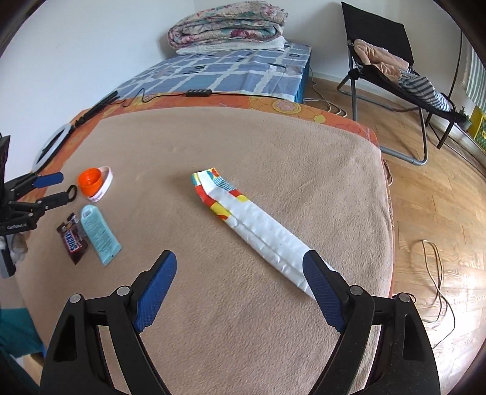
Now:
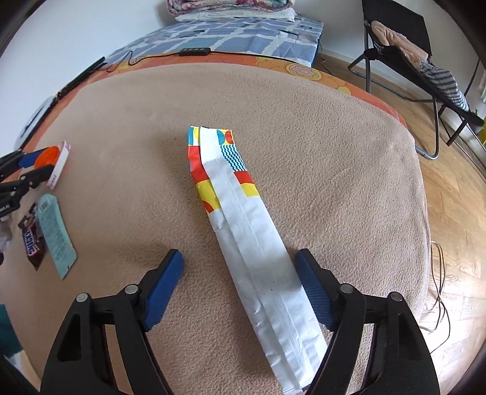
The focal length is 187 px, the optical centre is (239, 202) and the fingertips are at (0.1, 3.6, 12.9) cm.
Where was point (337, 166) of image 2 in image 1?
[303, 179]
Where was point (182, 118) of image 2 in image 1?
[197, 152]
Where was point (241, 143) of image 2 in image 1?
[238, 169]
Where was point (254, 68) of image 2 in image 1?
[247, 110]
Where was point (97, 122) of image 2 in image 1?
[126, 153]
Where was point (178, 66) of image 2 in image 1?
[187, 109]
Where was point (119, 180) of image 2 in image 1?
[154, 196]
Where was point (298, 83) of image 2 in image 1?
[278, 121]
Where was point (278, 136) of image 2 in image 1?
[263, 162]
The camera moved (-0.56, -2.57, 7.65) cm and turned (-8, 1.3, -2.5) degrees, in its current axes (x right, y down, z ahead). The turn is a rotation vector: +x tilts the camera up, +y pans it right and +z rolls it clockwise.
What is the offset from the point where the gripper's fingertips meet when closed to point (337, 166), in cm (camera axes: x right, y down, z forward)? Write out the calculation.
In image 1: (303, 179)
Lens distortion: too large to triangulate
Depth ≈ 14.1 cm
Right of the camera ≈ 8.3 cm
Down from the camera ≈ -3.0 cm
From the fingertips = (right, down, depth) − fingertips = (8.3, -3.0, 14.1) − (0.1, 3.6, 12.9) = (8.2, -6.6, 1.2) cm
Between the fingers? no
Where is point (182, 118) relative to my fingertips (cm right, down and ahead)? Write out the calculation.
In image 1: (197, 152)
Lens distortion: too large to triangulate
Depth ≈ 16.9 cm
Right of the camera ≈ -5.7 cm
Down from the camera ≈ -8.5 cm
From the fingertips = (right, down, depth) − fingertips = (-5.7, -8.5, 16.9) − (0.1, 3.6, 12.9) = (-5.8, -12.1, 4.0) cm
Between the fingers? no
